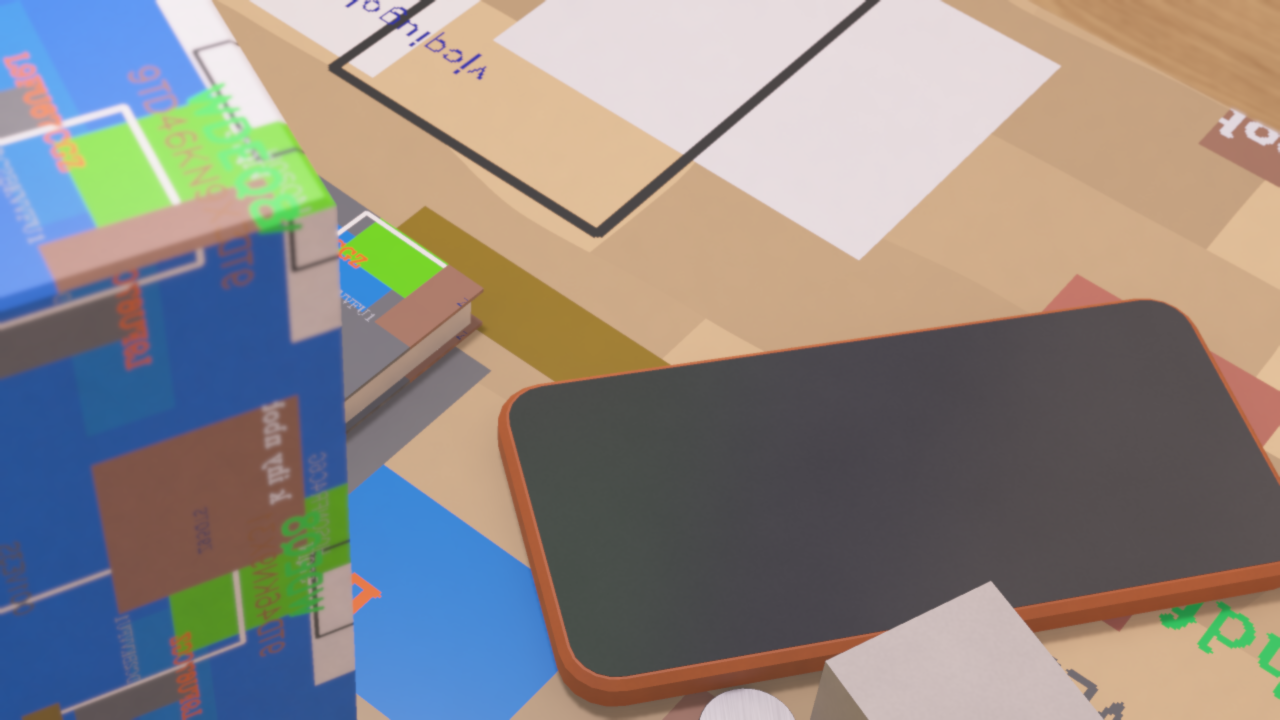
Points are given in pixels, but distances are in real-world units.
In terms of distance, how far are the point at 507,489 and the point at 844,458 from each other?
0.065 metres

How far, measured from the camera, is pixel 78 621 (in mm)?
218

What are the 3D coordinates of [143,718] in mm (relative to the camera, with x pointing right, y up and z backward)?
(-55, -40, -237)

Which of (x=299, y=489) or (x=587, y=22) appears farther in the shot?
(x=587, y=22)

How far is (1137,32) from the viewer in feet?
4.860

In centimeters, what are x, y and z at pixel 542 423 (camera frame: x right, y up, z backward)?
(-1.9, -1.2, -40.8)

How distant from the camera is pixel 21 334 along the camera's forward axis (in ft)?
0.607

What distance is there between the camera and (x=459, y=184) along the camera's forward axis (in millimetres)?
460

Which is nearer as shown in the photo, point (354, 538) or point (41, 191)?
point (41, 191)

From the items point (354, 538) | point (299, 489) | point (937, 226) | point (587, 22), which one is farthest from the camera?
point (587, 22)

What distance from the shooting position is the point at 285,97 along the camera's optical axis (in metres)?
0.473

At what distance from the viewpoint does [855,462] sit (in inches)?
16.06

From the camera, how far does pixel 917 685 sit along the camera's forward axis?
346mm

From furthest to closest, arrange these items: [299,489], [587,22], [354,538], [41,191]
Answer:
[587,22] > [354,538] > [299,489] > [41,191]

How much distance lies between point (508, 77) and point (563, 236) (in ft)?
0.167

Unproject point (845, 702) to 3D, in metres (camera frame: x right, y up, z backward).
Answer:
(0.033, -0.056, -0.346)

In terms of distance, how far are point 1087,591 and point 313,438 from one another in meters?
0.214

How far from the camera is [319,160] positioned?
461mm

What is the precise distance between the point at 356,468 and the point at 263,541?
18.4 centimetres

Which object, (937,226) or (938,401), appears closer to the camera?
(938,401)

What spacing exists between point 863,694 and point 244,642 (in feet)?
0.446

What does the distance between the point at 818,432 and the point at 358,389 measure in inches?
3.50

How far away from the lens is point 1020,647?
1.155ft
